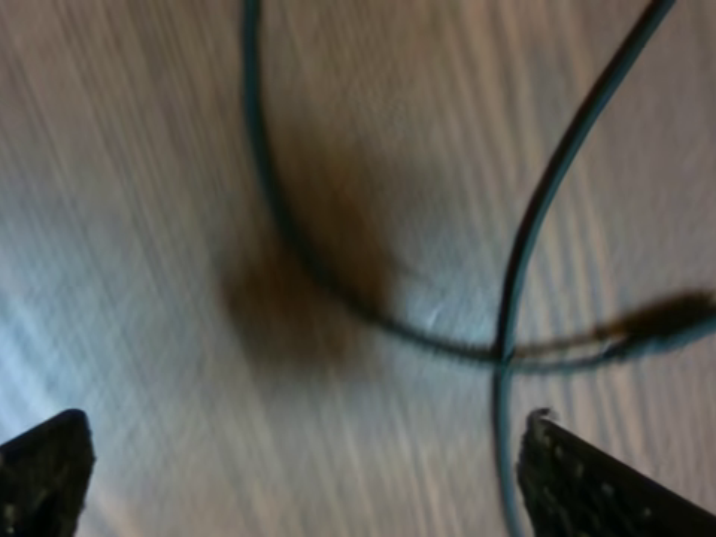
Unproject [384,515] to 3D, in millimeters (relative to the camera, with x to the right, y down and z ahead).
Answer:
(8, 79, 156)

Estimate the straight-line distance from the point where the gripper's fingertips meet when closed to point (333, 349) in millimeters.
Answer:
48

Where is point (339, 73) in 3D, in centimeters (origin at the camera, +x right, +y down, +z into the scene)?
(-0.5, -5.1, 12.6)

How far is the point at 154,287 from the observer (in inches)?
5.07

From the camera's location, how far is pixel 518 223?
0.471ft

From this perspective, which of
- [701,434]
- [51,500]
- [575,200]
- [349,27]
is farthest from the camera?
[701,434]

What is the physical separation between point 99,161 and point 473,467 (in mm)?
143

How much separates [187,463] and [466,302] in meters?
0.096

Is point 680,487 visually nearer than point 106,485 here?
No

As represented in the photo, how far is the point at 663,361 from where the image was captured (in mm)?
161

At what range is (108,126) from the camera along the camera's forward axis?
0.390 feet

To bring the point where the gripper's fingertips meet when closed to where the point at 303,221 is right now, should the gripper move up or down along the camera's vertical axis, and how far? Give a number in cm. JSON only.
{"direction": "up", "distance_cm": 4.7}

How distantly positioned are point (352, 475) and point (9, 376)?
0.343ft

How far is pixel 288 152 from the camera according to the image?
0.420ft

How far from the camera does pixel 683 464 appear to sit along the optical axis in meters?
0.171

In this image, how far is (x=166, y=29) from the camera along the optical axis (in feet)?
0.383

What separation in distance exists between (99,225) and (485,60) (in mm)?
112

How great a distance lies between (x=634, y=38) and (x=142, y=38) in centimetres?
13.1

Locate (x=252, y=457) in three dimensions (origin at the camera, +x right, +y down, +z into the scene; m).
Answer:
(-0.032, 0.057, 0.144)

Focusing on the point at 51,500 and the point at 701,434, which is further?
the point at 701,434

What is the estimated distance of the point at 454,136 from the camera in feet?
0.444

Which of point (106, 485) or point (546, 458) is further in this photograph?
point (106, 485)

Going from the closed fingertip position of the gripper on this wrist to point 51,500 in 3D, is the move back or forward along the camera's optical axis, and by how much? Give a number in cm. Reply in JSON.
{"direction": "back", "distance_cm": 1.7}

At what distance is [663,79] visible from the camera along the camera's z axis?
0.467 feet

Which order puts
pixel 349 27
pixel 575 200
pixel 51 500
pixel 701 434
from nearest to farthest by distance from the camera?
1. pixel 51 500
2. pixel 349 27
3. pixel 575 200
4. pixel 701 434

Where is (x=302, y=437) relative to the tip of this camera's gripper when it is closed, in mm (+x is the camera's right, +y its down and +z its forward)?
(-7, 17, 51)

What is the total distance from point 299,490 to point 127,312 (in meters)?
0.075
